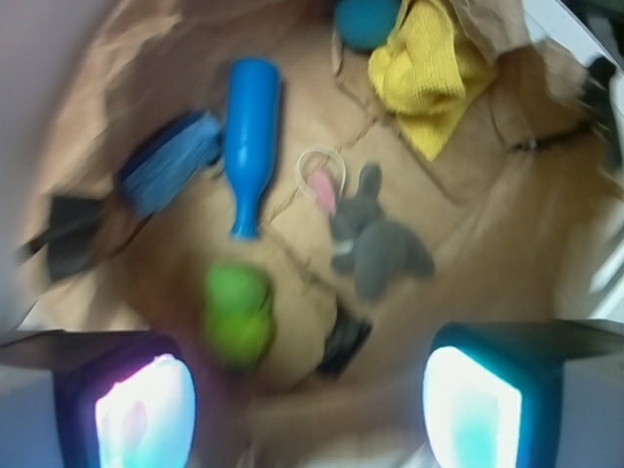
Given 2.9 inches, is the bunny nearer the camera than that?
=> No.
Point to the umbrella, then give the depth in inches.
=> Can't see any umbrella.
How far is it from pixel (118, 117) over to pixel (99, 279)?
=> About 2.8 inches.
